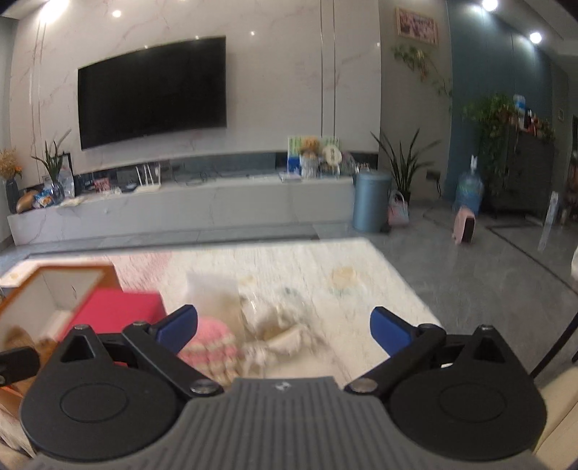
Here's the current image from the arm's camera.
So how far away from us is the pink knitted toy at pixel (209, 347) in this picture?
Around 0.31 metres.
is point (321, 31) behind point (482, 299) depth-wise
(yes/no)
yes
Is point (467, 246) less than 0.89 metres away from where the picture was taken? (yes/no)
no
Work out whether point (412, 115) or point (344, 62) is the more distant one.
Point (412, 115).
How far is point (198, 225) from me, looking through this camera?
Depth: 1.80 metres.
